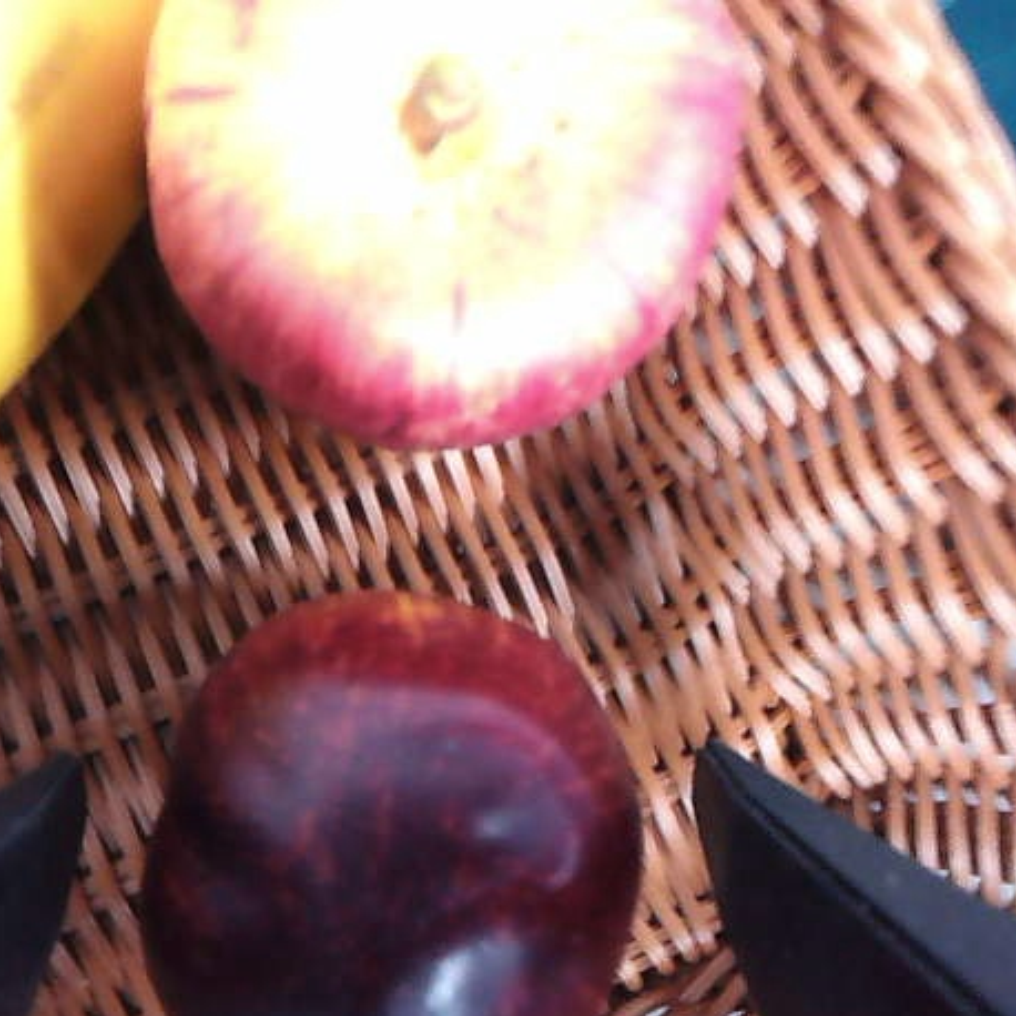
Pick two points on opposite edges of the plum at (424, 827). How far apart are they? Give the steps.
Actual size ≈ 5.4 cm
Edge pixels: (156, 827), (642, 827)
Apparent size = 642 - 156 = 486 px
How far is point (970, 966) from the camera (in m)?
0.075
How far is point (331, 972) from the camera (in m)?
0.098
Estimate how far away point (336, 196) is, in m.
0.103
